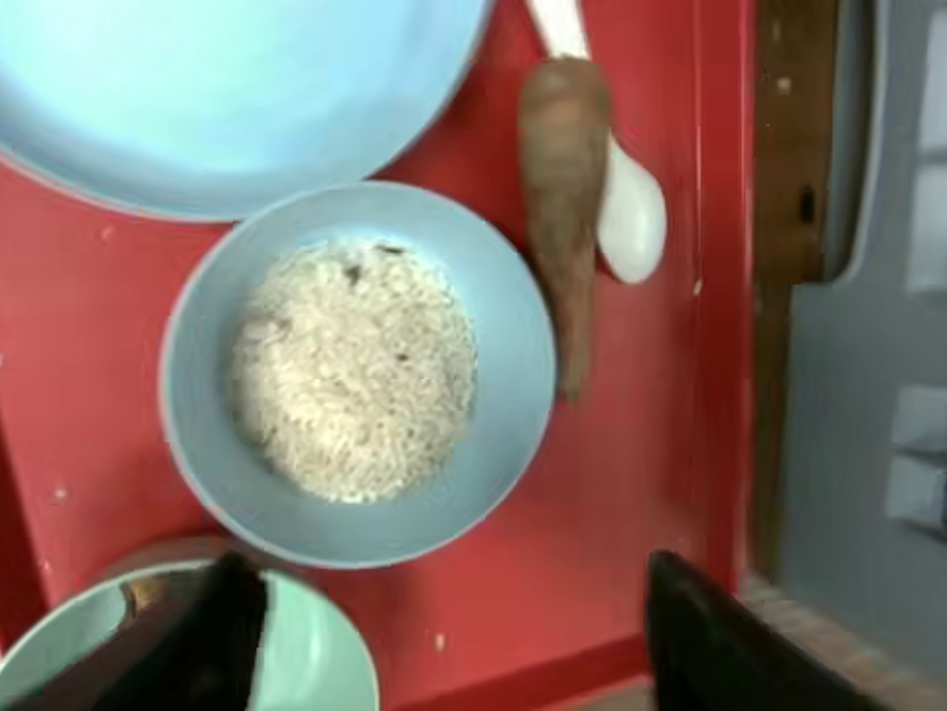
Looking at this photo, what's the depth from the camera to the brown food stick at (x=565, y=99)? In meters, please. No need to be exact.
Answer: 0.21
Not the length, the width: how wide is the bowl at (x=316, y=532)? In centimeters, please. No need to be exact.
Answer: 12
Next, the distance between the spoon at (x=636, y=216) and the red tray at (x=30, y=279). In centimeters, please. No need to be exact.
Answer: 21
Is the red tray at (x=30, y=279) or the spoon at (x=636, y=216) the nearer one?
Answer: red tray
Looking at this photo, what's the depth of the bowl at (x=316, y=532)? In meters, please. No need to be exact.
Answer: 0.21
